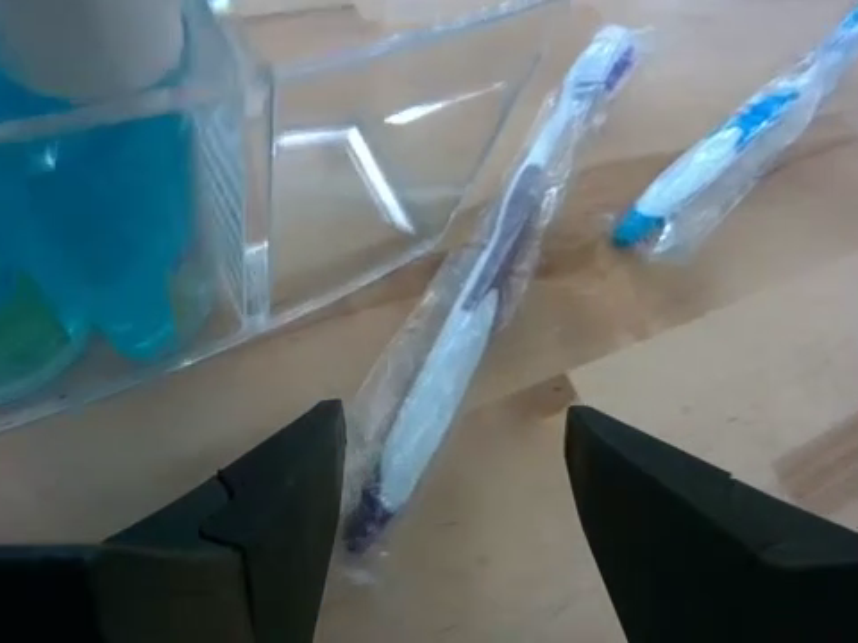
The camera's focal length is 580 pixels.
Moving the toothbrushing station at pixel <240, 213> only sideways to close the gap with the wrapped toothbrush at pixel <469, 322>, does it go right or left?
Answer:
Right
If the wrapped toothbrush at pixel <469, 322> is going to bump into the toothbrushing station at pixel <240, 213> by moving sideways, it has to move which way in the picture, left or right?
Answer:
Left
